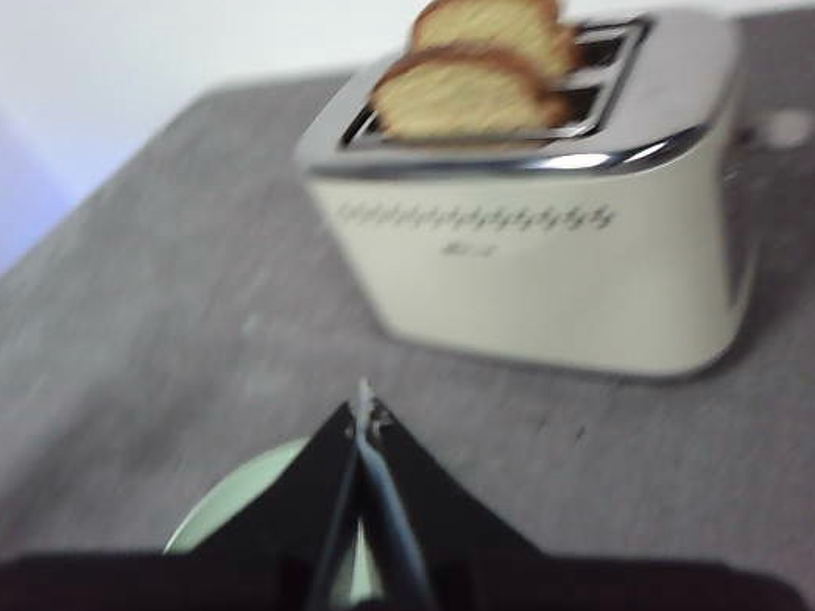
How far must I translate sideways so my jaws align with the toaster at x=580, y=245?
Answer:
Just about 11 cm to the right.
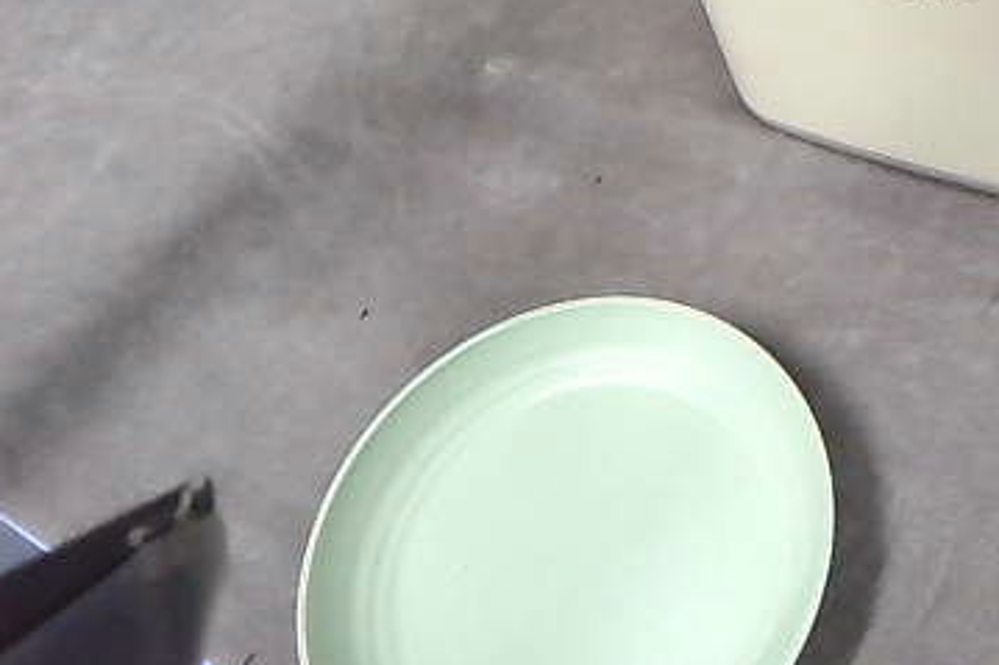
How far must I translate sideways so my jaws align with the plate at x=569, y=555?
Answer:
Just about 4 cm to the left.
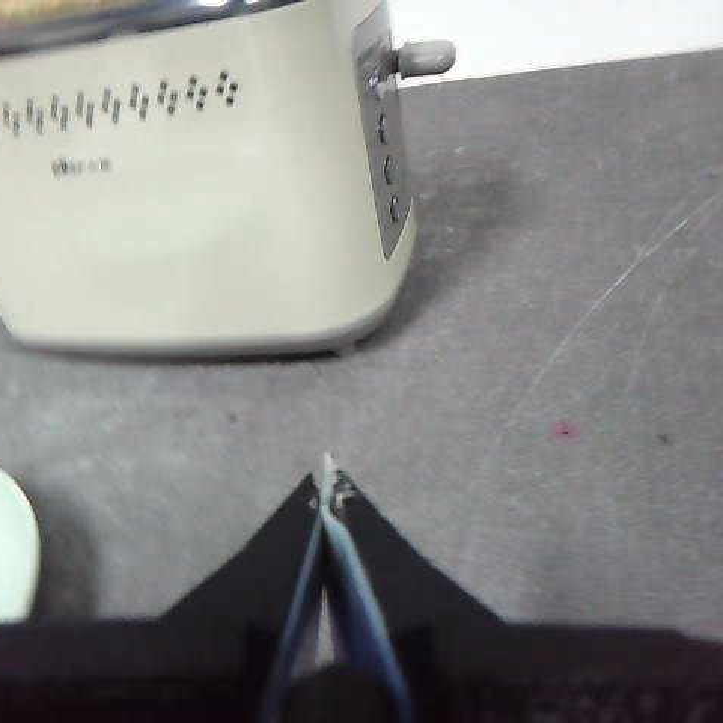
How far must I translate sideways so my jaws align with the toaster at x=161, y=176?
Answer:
Just about 7 cm to the left.
